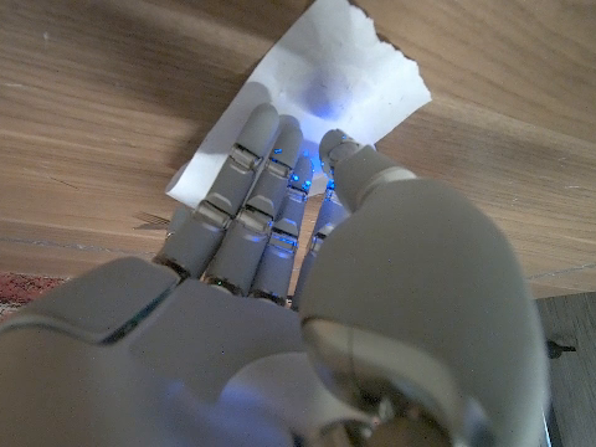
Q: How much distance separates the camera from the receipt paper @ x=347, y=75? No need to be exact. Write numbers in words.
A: five inches
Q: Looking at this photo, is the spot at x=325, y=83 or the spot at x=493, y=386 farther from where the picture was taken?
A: the spot at x=325, y=83
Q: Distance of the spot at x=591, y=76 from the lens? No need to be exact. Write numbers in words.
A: six inches
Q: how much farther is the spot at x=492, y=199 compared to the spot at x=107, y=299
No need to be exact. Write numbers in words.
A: eight inches
